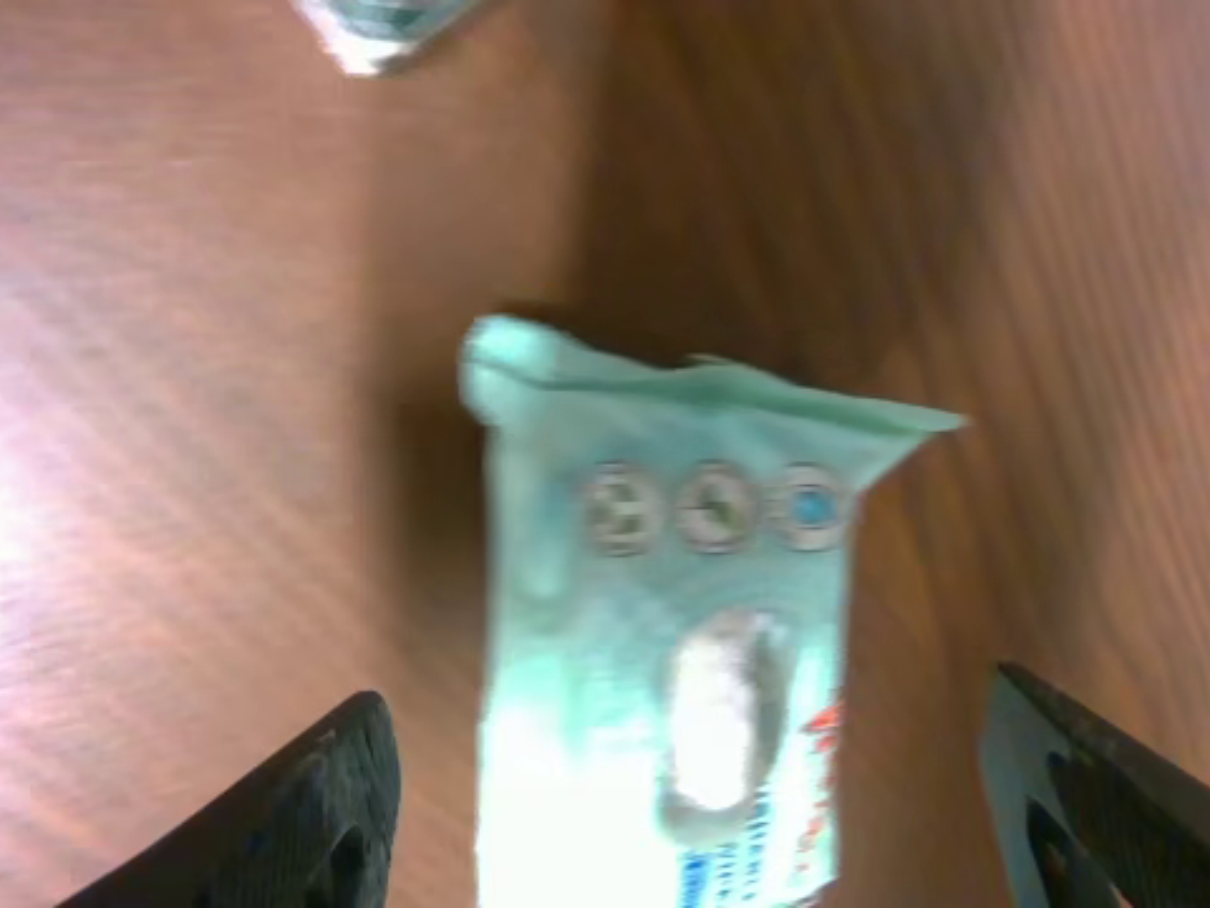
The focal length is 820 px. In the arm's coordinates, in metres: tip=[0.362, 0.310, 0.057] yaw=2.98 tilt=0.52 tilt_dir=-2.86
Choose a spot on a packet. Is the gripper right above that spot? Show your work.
Packet: pixel (679, 477)
Going straight down, the gripper lands at: (512, 578)
Offset right in the image ≈ 0.020 m
Offset up in the image ≈ 0.022 m
Image right, in the arm's axes = (cos(yaw), sin(yaw)) = (cos(2.98), sin(2.98)) = (-0.987, 0.161)
Image up, in the arm's axes = (-sin(yaw), cos(yaw)) = (-0.161, -0.987)
Move = offset right × image right + offset up × image up = 0.020 × (-0.987, 0.161) + 0.022 × (-0.161, -0.987) = (-0.023, -0.018) m
Target = tip + move = (0.362, 0.310) + (-0.023, -0.018) = (0.339, 0.292) m
Distance to move = √((-0.023)² + (-0.018)²) = 0.029 m
Lined up (within 0.02 m)? 0.029 ≥ 0.02, so no
